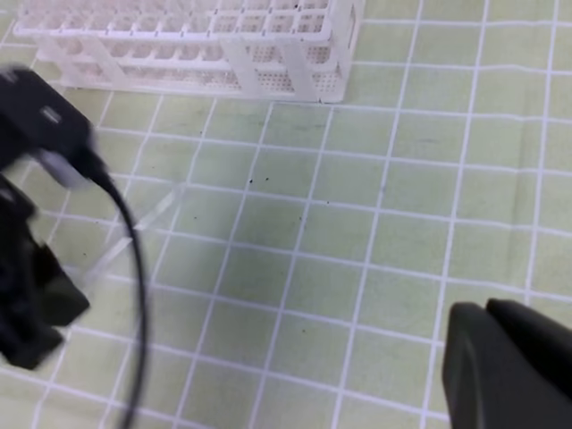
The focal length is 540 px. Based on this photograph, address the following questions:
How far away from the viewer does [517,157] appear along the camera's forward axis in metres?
0.35

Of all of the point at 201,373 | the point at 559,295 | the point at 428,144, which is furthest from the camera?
the point at 428,144

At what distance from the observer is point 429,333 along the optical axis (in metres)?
0.32

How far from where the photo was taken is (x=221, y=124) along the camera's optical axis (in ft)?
1.36

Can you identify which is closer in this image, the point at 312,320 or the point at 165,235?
the point at 312,320

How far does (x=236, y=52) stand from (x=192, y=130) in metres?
0.07

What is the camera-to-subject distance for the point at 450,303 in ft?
1.06

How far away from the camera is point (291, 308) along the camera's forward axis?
346 mm

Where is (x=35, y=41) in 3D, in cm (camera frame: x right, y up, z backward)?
(-18.6, 14.5, -42.2)

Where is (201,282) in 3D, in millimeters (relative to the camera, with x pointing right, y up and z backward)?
(-51, -36, -368)

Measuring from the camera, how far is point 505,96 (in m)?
0.37

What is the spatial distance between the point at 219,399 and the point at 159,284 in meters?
0.09

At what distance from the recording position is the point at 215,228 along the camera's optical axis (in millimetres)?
382

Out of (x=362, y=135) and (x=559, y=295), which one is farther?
(x=362, y=135)

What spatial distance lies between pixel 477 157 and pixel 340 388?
0.17 metres

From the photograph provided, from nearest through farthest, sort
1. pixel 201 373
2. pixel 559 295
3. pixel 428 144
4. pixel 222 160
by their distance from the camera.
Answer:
pixel 559 295 → pixel 201 373 → pixel 428 144 → pixel 222 160

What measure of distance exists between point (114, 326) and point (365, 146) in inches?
8.34

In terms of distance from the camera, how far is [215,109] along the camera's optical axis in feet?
1.39

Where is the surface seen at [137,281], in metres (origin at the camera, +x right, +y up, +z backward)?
(-0.097, -0.035, -0.379)

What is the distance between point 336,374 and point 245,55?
220 mm

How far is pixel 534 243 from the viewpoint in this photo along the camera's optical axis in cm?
32.7

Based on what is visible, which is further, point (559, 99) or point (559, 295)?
point (559, 99)

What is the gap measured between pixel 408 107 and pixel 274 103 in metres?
0.10
